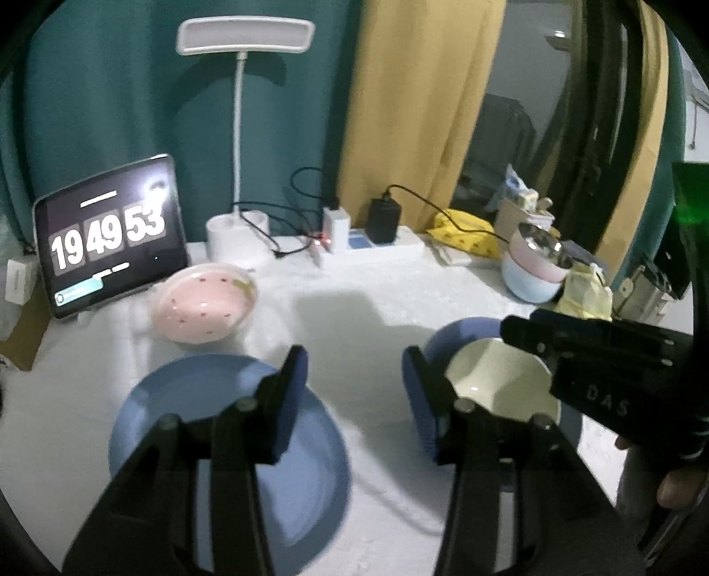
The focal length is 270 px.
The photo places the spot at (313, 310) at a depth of 33.8 cm.
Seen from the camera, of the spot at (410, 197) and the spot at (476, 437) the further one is the spot at (410, 197).
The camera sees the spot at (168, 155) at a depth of 28.8 cm.
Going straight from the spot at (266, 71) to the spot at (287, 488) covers 45.4 cm.
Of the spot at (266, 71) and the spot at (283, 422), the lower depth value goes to the spot at (283, 422).
